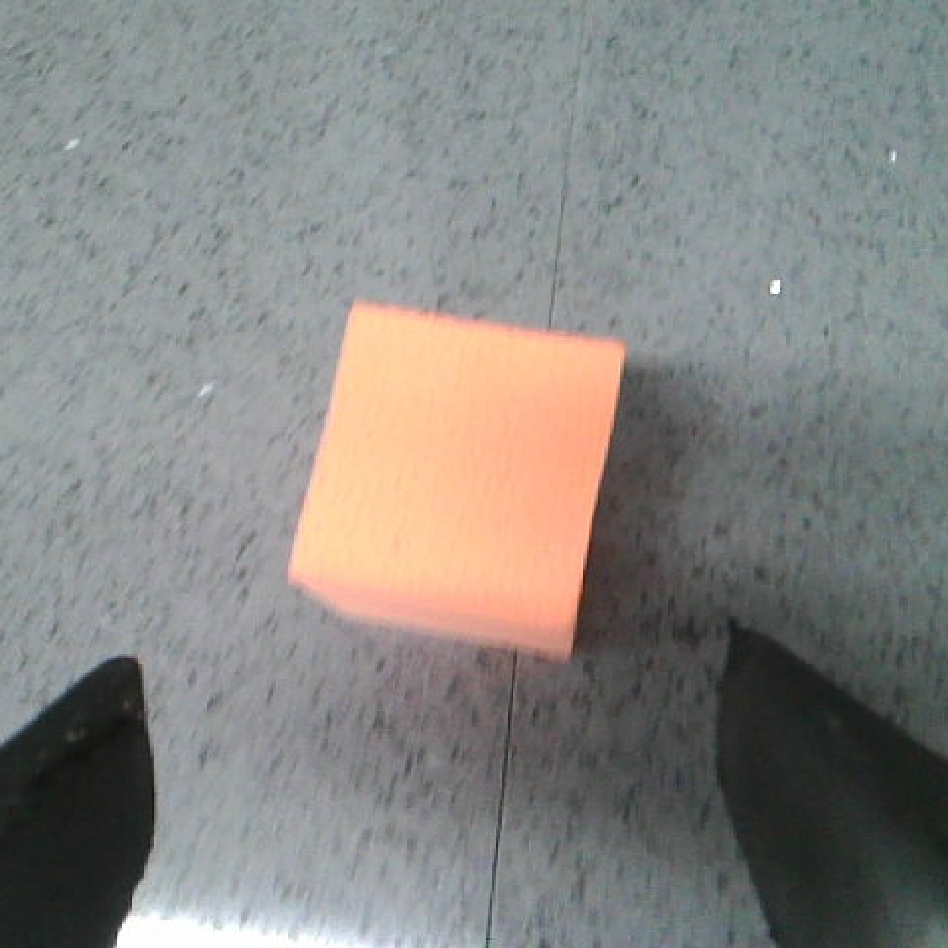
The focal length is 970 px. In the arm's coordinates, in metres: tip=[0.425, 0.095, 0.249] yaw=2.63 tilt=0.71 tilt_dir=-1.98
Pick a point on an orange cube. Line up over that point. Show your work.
Orange cube: at (447, 518)
Going straight down, the gripper lands at: (488, 762)
Gap right in the picture ≈ -0.004 m
Gap up in the picture ≈ 0.045 m
Picture right, in the arm's axes = (cos(yaw), sin(yaw)) = (cos(2.63), sin(2.63)) = (-0.872, 0.490)
Picture up, in the arm's axes = (-sin(yaw), cos(yaw)) = (-0.490, -0.872)
Move = gap right × picture right + gap up × picture up = -0.004 × (-0.872, 0.490) + 0.045 × (-0.490, -0.872) = (-0.019, -0.041) m
Goal = tip + move = (0.425, 0.095) + (-0.019, -0.041) = (0.406, 0.054) m
Distance to move = √((-0.019)² + (-0.041)²) = 0.045 m
Lined up before the move (within 0.02 m)? 0.045 ≥ 0.02, so no
